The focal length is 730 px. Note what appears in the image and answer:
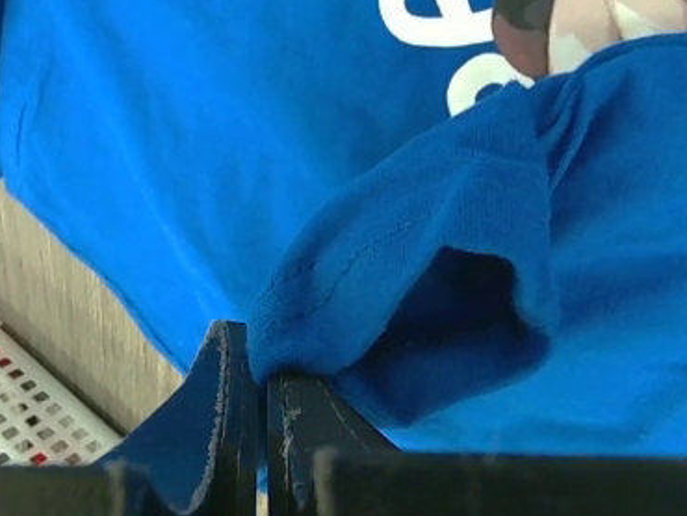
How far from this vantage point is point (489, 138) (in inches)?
5.75

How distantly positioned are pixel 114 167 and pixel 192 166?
4.6cm

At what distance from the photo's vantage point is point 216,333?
5.32 inches

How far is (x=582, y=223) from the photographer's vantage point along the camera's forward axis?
16.5 centimetres

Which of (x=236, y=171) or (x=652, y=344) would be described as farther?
(x=236, y=171)

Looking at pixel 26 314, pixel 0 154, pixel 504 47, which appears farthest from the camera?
pixel 26 314

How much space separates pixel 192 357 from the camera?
29.9cm

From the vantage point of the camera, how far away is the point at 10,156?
290mm

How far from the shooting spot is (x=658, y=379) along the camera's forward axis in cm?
18.1

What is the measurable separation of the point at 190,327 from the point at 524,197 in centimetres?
18.0

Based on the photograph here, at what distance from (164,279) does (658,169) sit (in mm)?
192

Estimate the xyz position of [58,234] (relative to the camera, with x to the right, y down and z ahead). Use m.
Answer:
(-0.128, -0.010, 0.316)

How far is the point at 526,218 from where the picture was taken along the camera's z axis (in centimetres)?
14.2

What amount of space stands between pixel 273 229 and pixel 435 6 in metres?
0.093

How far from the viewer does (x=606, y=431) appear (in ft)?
0.631

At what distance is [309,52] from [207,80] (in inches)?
1.63

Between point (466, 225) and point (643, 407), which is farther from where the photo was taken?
point (643, 407)

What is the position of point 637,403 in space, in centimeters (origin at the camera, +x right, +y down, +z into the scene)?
(7.2, 3.6, 18.6)

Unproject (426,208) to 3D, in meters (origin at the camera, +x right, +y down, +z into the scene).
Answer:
(0.015, -0.009, 0.137)

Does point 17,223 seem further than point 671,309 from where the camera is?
Yes

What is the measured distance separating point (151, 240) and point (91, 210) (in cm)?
3.3

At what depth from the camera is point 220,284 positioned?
9.97 inches

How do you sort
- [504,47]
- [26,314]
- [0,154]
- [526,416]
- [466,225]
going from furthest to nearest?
[26,314]
[0,154]
[526,416]
[504,47]
[466,225]
